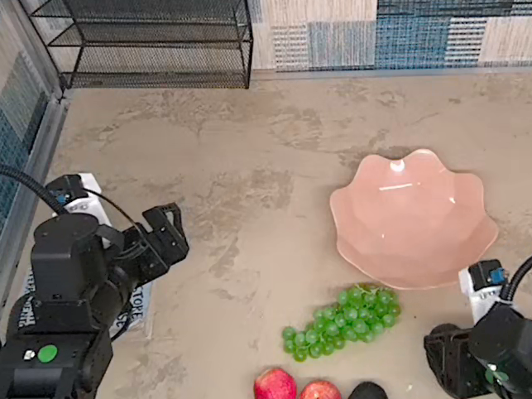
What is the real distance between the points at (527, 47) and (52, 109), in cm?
95.4
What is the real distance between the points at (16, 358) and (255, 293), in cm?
44.8
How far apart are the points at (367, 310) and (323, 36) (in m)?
0.544
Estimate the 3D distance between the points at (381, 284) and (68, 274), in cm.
46.9
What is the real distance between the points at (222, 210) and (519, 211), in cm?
48.9
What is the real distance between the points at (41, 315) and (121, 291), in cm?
8.8
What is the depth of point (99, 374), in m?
0.551
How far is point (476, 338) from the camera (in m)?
0.616
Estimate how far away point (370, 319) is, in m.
0.885
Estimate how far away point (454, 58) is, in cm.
125.8
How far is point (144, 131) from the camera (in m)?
1.158
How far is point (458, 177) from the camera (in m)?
1.017
